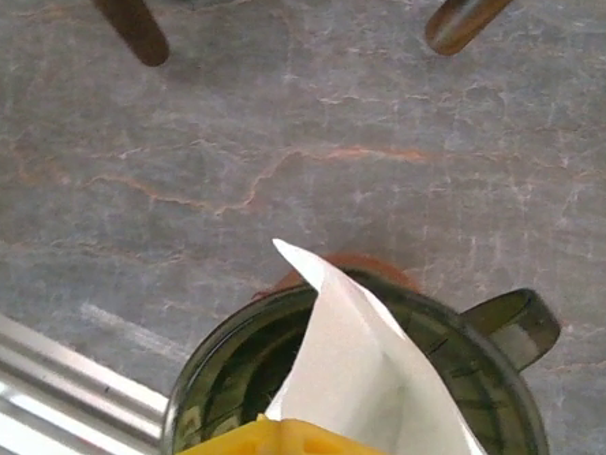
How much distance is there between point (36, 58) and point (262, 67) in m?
0.141

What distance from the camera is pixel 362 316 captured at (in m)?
0.128

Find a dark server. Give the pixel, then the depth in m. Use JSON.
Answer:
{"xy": [124, 4], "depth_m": 0.233}

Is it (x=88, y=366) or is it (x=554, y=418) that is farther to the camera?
(x=88, y=366)

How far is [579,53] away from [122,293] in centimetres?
29.1

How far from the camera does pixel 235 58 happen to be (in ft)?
1.018

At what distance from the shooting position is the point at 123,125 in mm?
318

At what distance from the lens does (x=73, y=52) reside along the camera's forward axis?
32.0 cm

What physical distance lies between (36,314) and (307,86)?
0.217m

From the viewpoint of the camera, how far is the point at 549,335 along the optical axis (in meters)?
0.149

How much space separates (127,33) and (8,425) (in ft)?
0.831

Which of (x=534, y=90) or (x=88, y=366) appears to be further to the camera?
(x=88, y=366)

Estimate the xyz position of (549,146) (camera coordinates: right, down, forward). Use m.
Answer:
(0.133, -0.044, 0.294)

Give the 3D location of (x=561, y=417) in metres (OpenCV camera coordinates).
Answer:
(0.143, 0.105, 0.296)

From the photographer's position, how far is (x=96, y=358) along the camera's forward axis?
321 millimetres

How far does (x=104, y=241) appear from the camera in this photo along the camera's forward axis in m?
0.320

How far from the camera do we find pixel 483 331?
0.488 feet
